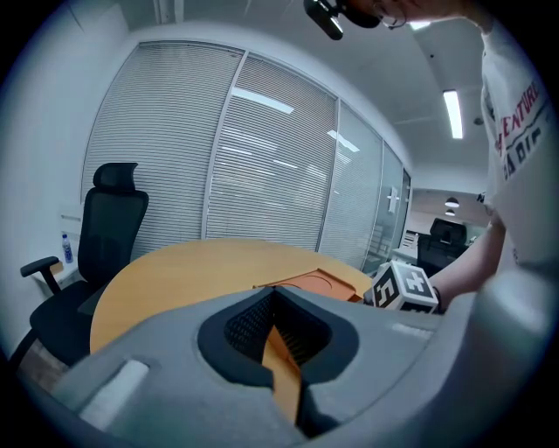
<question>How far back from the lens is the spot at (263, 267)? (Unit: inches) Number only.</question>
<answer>21.5</answer>
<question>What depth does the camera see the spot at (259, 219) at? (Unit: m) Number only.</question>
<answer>1.035</answer>
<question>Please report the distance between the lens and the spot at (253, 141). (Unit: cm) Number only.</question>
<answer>89.7</answer>
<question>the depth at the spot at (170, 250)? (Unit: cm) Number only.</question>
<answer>48.7</answer>
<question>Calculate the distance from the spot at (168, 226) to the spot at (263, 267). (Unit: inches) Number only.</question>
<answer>29.7</answer>
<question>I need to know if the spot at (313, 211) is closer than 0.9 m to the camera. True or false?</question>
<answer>False.</answer>
